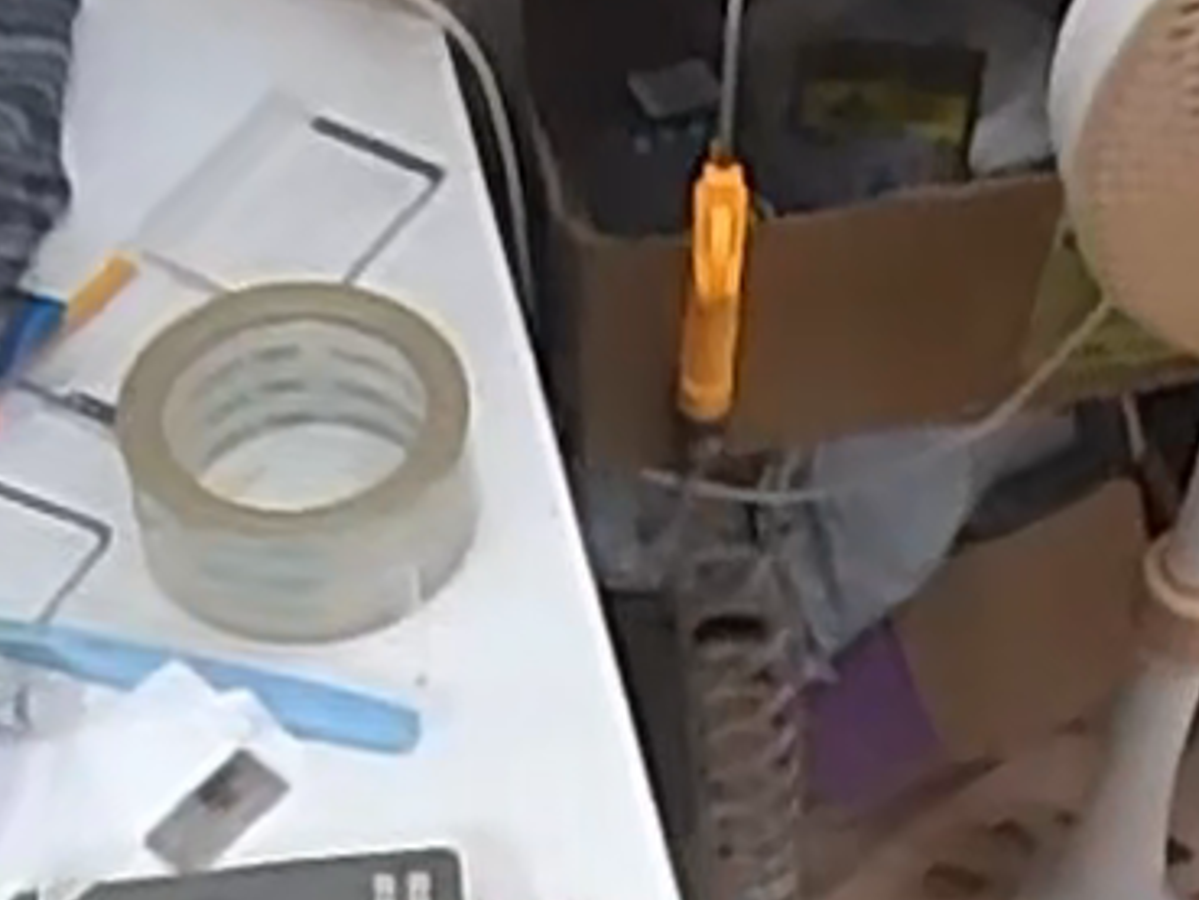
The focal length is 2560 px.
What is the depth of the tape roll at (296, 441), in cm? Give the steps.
Edge pixels: (121, 463), (473, 463)
Physical size ≈ 10.6 cm
Apparent size = 473 − 121 = 352 px
Depth = focal length × physical size / apparent size = 2560 × 10.6 / 352 = 77.1 cm
